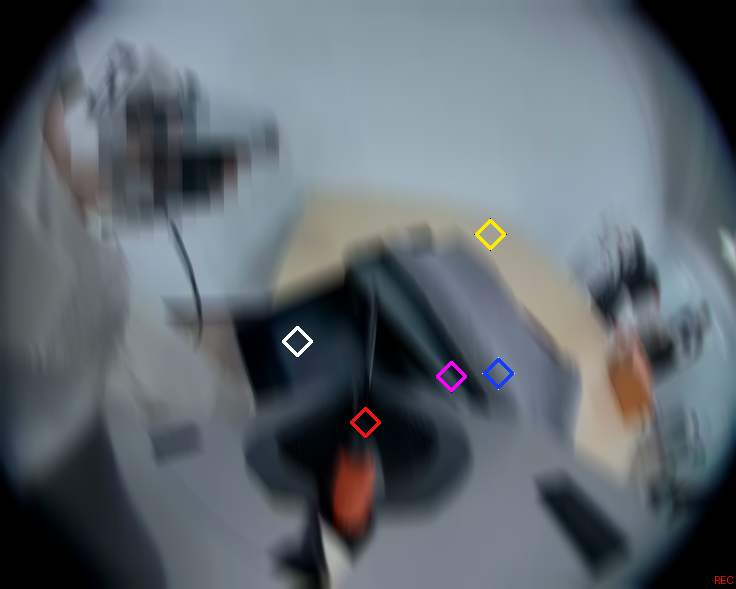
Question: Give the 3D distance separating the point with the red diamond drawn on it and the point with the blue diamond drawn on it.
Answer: It comes to 0.102 meters.

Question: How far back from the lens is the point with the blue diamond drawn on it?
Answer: Close to 0.105 meters.

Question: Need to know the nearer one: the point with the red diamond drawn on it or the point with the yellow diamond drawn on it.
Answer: That's the point with the red diamond drawn on it.

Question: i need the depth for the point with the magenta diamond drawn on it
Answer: Maybe 0.124 meters.

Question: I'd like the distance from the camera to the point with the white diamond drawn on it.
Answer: Roughly 0.187 meters.

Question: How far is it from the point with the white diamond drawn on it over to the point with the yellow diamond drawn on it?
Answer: Just about 0.676 meters.

